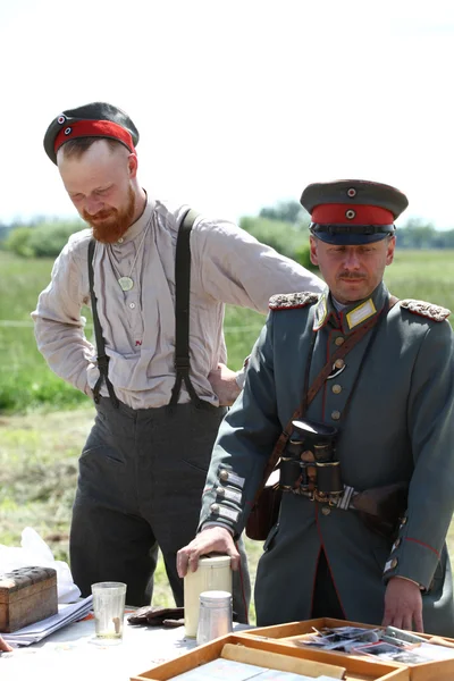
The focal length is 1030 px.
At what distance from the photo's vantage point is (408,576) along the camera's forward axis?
2.54m

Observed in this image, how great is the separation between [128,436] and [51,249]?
1843 inches

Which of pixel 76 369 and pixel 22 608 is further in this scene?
pixel 76 369

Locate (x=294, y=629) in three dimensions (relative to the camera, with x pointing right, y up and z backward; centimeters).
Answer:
(16, -68, -244)

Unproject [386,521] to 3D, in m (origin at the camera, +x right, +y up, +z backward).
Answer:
(0.42, -0.47, -2.69)

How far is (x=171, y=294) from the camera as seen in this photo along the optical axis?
12.2 feet

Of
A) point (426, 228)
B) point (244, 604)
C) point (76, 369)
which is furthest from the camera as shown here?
point (426, 228)

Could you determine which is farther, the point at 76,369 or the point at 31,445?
the point at 31,445

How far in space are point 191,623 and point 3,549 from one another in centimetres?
79

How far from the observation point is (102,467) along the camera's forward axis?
383 centimetres

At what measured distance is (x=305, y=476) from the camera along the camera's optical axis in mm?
2758

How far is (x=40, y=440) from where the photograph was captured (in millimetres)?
10109

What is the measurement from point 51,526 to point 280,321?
15.9 ft

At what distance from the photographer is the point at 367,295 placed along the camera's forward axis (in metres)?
2.77

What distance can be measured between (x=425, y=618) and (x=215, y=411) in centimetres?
138

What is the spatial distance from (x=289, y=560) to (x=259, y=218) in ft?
138

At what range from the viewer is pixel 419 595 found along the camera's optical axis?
2545mm

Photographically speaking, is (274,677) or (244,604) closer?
(274,677)

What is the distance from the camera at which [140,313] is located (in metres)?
3.72

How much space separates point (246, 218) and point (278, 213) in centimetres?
175

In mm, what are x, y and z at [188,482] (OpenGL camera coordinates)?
(-137, -515, -3729)

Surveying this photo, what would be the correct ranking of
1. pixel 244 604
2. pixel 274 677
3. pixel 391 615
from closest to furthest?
pixel 274 677, pixel 391 615, pixel 244 604

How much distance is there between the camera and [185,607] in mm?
2654
